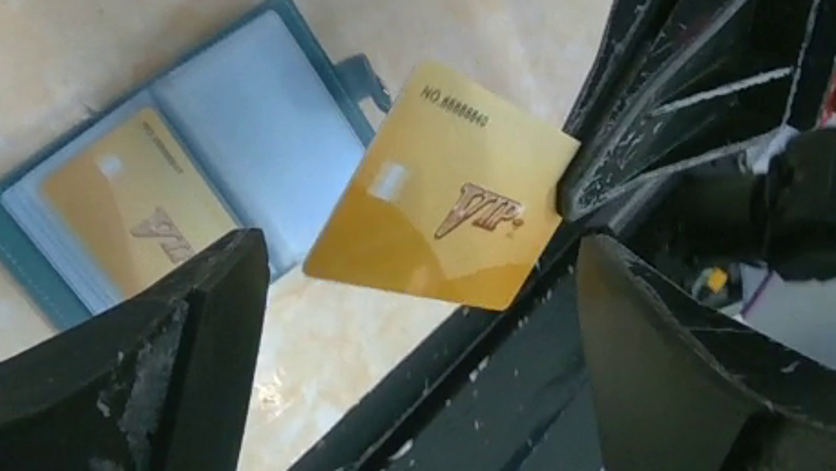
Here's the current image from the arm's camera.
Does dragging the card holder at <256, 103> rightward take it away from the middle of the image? no
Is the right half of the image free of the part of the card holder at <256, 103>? yes
